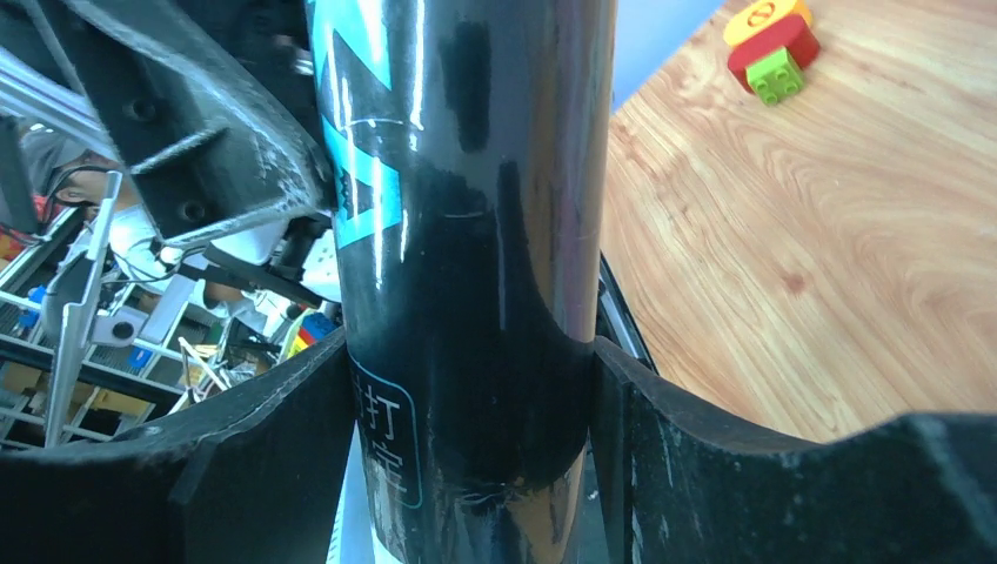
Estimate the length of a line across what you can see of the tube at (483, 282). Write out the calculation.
Real size ~ 5.7 cm
Edges: (341, 282), (596, 282)
Size in pixels = 596 - 341 = 255 px
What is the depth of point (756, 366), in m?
0.333
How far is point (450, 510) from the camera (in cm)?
11.5
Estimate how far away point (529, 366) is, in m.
0.106
